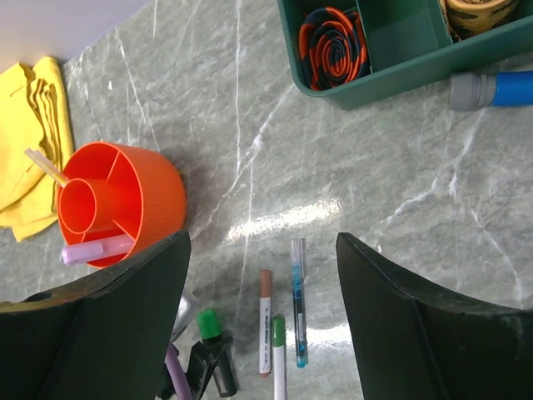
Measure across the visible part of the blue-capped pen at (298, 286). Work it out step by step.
True size ≈ 14.1 cm
Edges: (297, 238), (300, 366)
Size in pixels = √((300 − 297)² + (366 − 238)²) = 128 px
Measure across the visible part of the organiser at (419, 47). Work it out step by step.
True size ≈ 19.2 cm
Edges: (288, 55), (512, 55)
Size in pixels = 512 − 288 = 224 px
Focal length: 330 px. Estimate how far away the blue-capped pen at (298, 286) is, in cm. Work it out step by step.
Distance = focal length × true size / size in pixels = 330 × 14.1 / 128 = 36.4 cm
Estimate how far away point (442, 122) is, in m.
0.310
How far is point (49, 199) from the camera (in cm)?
54.0
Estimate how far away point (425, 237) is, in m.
0.313
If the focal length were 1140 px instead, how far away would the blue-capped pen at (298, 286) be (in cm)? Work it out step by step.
Distance = focal length × true size / size in pixels = 1140 × 14.1 / 128 = 125.6 cm
